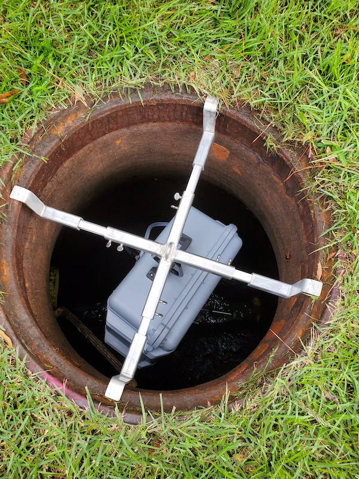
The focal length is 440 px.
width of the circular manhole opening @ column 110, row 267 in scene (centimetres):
62
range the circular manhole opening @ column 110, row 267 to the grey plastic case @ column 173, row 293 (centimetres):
43
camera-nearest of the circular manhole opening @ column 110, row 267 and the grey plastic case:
grey plastic case
